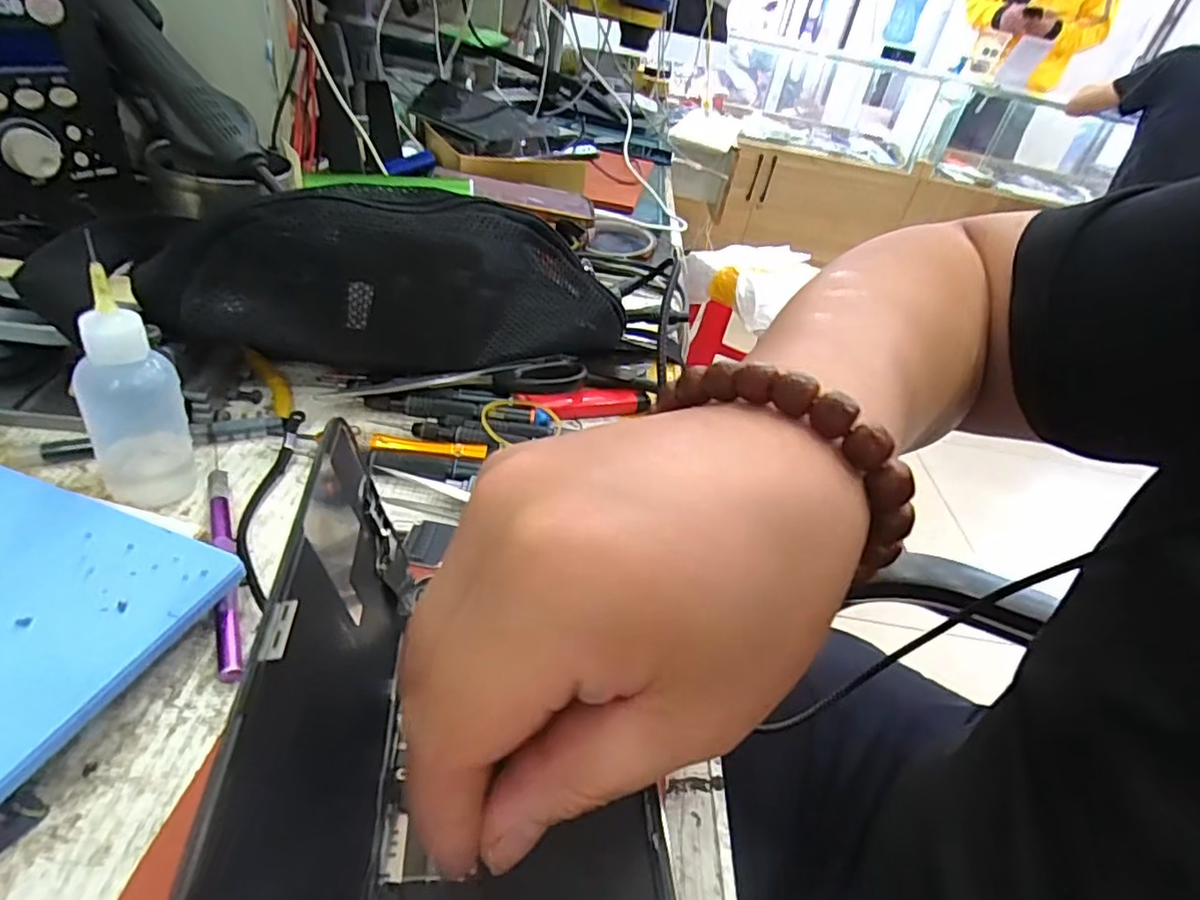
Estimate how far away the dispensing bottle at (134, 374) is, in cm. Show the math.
Opposite edges: (86, 229), (180, 501)
Real size parallel to the image plane ~ 11.8 cm
Size in pixels = sqrt((180 - 86)**2 + (501 - 229)**2) = 288 px
Focal length ~ 630 px
Distance from the camera = focal length * real size / size in pixels = 630 * 11.8 / 288 = 25.8 cm
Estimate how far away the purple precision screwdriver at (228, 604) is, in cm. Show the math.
Opposite edges: (219, 469), (231, 682)
Real size parallel to the image plane ~ 8.8 cm
Size in pixels = sqrt((231 - 219)**2 + (682 - 469)**2) = 213 px
Distance from the camera = focal length * real size / size in pixels = 630 * 8.8 / 213 = 26.0 cm
